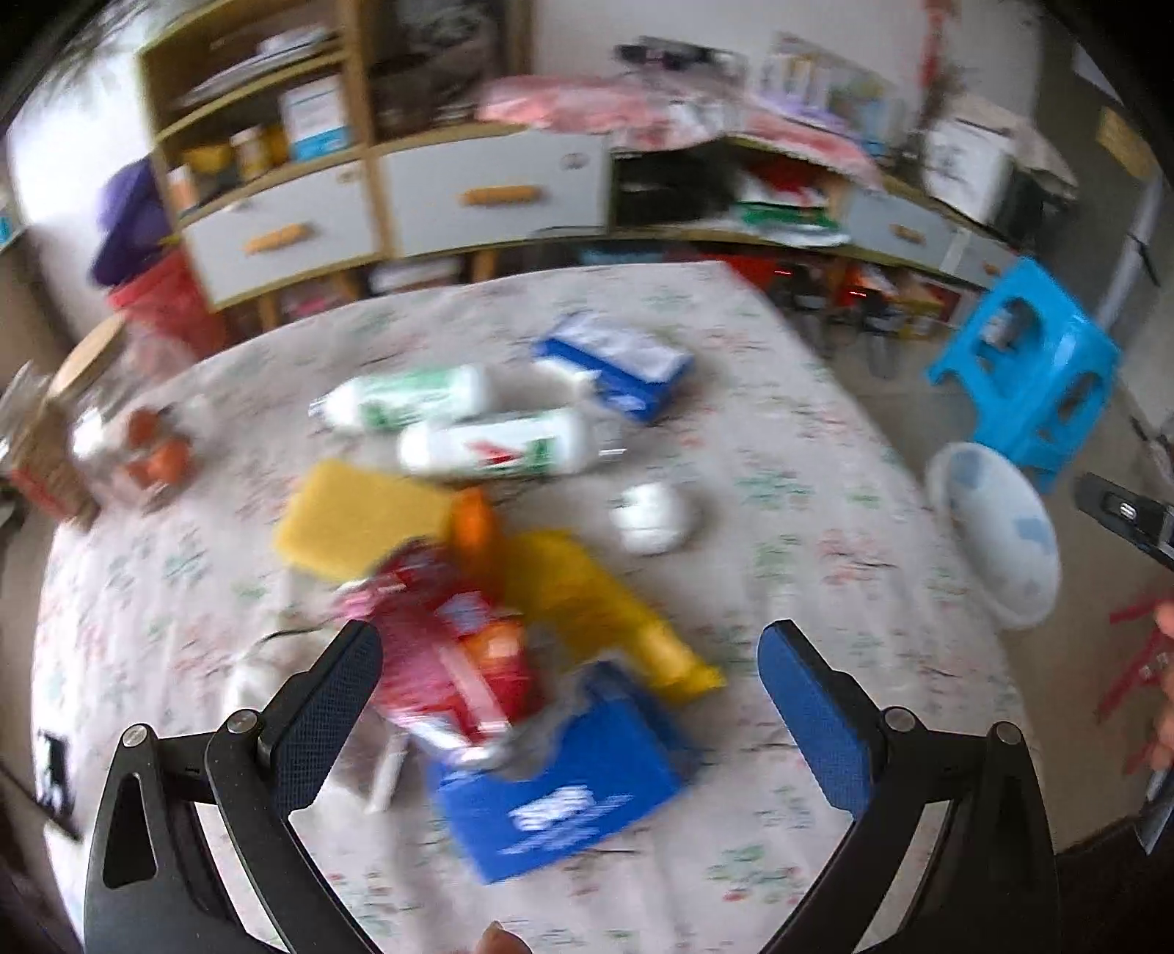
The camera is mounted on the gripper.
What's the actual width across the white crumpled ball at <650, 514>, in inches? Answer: 1.7 inches
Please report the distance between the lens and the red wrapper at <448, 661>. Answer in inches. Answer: 5.3 inches
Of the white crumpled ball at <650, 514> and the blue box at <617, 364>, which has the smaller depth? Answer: the white crumpled ball
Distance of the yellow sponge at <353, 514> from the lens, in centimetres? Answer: 19.8 centimetres
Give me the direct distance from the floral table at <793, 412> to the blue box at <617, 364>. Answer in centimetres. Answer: 13.2 centimetres
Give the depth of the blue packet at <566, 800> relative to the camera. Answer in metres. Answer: 0.135 metres
